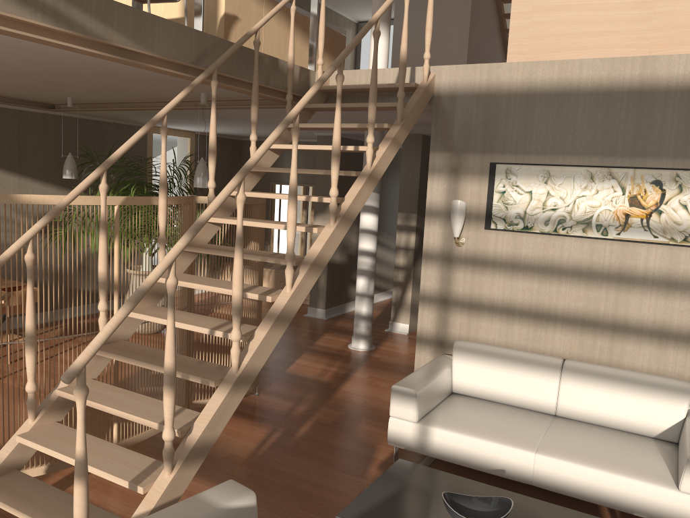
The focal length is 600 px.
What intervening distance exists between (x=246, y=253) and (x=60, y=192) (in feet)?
14.6

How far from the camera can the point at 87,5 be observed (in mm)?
3106

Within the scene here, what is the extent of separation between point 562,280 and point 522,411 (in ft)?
3.21

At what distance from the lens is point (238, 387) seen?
283 centimetres

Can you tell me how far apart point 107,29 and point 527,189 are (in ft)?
9.42

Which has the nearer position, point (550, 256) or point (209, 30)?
point (550, 256)

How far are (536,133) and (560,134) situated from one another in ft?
0.54

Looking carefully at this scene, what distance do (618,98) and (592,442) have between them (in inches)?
86.5

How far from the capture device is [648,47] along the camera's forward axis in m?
3.99

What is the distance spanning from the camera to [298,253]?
926cm

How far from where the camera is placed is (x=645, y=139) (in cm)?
387

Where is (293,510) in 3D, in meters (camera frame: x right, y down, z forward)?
(-0.28, 1.37, 3.27)

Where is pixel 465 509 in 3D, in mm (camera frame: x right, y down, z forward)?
(557, 1153, 2752)

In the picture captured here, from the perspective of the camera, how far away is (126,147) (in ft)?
10.7

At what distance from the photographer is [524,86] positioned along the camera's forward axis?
4209mm

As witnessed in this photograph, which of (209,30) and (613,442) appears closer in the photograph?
(613,442)

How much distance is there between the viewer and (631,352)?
401 centimetres

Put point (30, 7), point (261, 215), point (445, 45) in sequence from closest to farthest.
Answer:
point (30, 7) → point (261, 215) → point (445, 45)

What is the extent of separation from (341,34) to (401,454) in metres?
5.20

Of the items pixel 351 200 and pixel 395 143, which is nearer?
pixel 351 200

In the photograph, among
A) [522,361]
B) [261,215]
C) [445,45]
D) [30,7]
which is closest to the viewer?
[30,7]

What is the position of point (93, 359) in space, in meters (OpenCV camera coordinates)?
(-1.35, 0.54, 3.21)

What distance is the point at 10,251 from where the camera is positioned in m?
2.76
